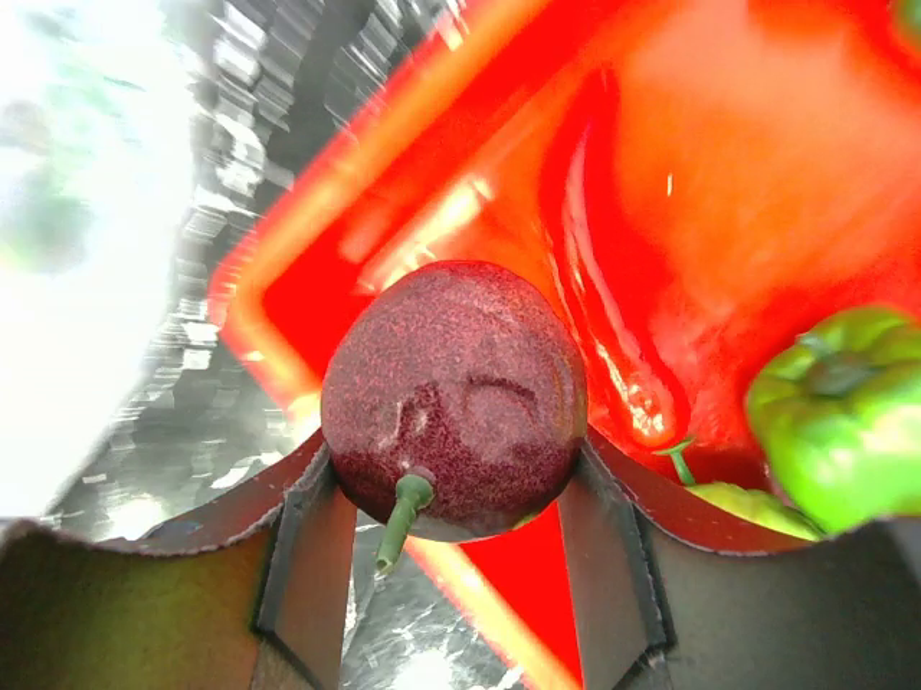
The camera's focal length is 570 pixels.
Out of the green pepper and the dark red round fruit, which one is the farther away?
green pepper
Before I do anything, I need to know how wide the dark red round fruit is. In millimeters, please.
52
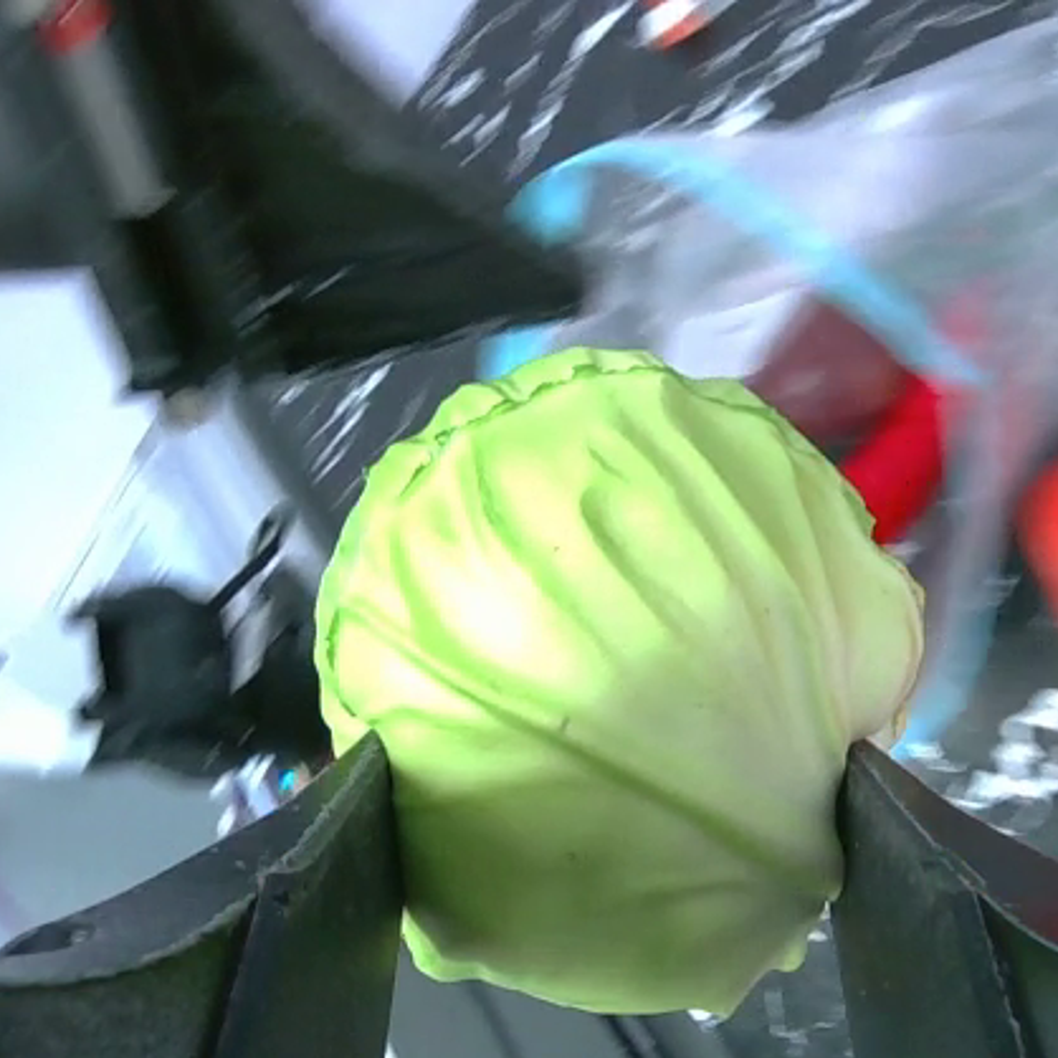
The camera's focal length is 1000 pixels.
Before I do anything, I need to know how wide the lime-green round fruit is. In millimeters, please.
76
